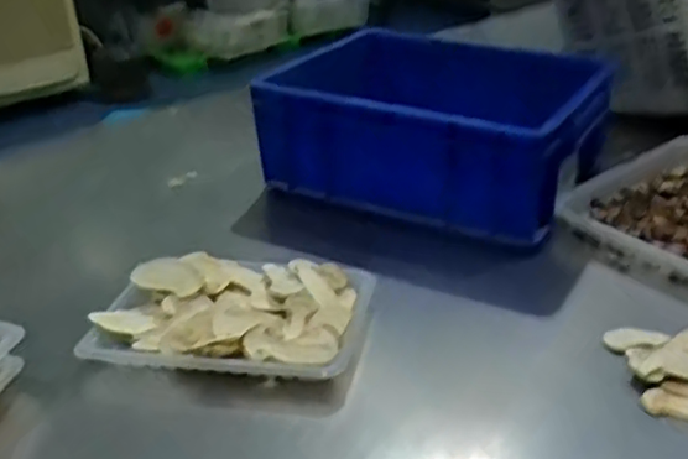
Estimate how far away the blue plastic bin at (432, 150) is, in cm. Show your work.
Edges: (251, 90), (601, 141)
Physical size ≈ 40.5 cm
Size in pixels = √((601 - 251)² + (141 - 90)²) = 354 px
Focal length ≈ 770 px
Depth = focal length · physical size / size in pixels = 770 · 40.5 / 354 = 88.1 cm
